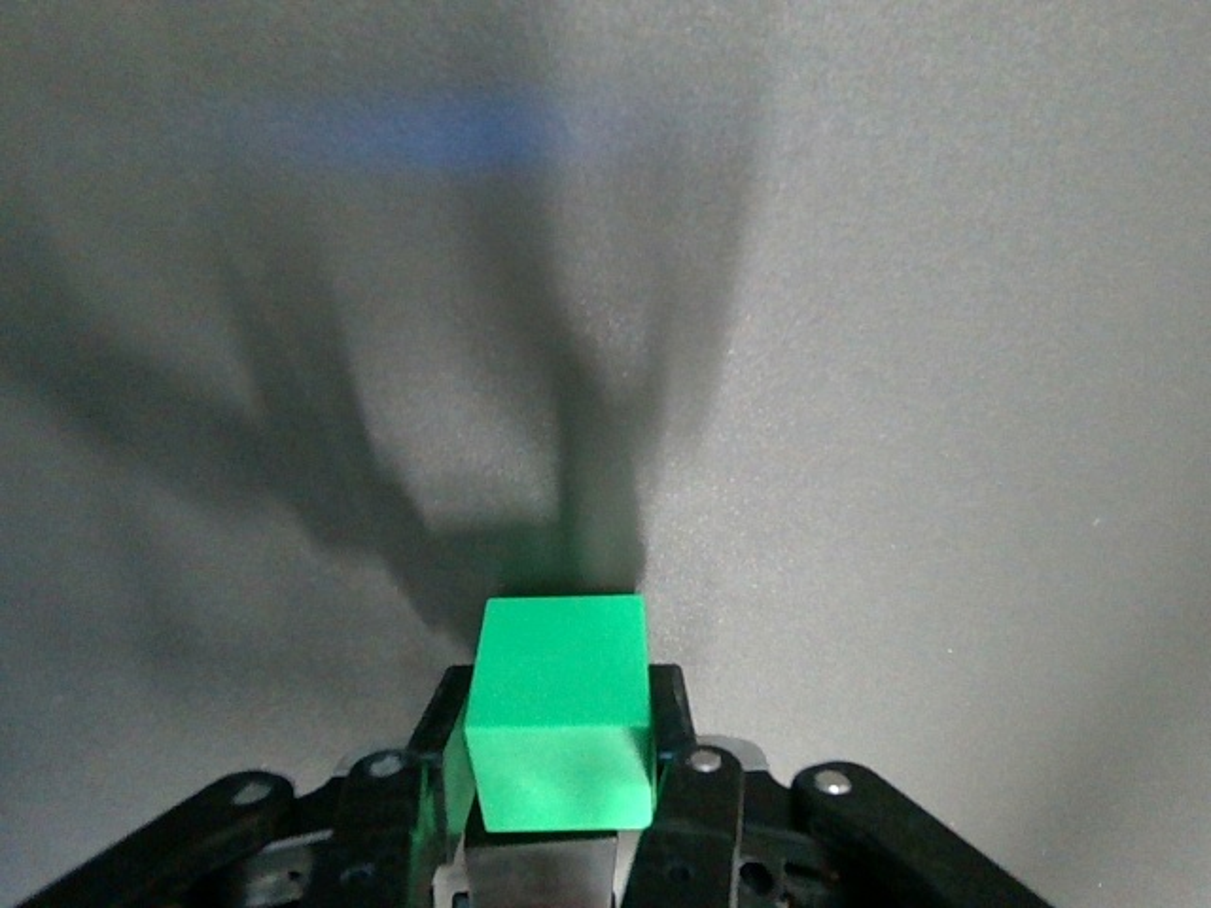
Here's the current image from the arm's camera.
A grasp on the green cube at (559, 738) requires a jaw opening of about 3cm.
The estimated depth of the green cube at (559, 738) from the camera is 13cm.
